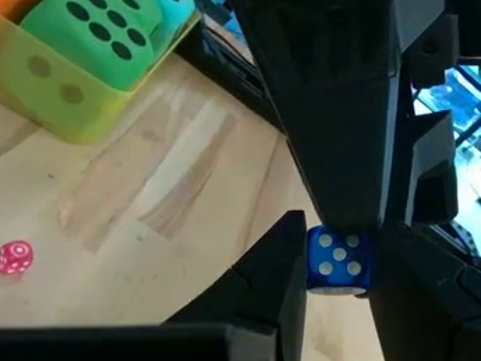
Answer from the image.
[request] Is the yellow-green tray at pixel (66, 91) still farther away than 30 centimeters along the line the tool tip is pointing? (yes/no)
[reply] No
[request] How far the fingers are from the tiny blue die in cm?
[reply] 1.3 centimeters away.
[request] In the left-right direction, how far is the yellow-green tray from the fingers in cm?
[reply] Probably 17.6 centimeters left.
